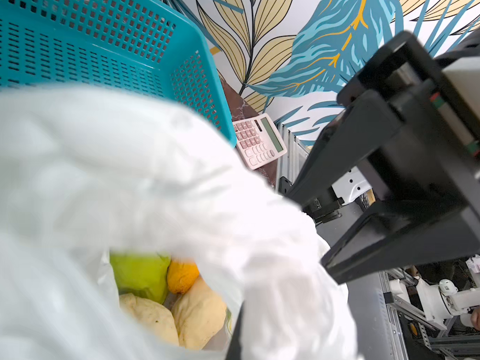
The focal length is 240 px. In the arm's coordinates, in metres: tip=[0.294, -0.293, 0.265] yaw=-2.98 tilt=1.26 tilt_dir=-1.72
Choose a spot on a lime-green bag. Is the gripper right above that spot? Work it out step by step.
Lime-green bag: pixel (139, 270)
Going straight down, the gripper lands at: (88, 347)
Error right in the image ≈ 0.017 m
Error up in the image ≈ 0.064 m
Image right, in the arm's axes = (cos(yaw), sin(yaw)) = (cos(-2.98), sin(-2.98)) = (-0.987, -0.161)
Image up, in the arm's axes = (-sin(yaw), cos(yaw)) = (0.161, -0.987)
Move = error right · image right + error up · image up = 0.017 · (-0.987, -0.161) + 0.064 · (0.161, -0.987) = (-0.006, -0.066) m
New position = tip + move = (0.294, -0.293) + (-0.006, -0.066) = (0.288, -0.359) m
Distance to move = √((-0.006)² + (-0.066)²) = 0.066 m
Lined up (within 0.02 m)? 0.066 ≥ 0.02, so no
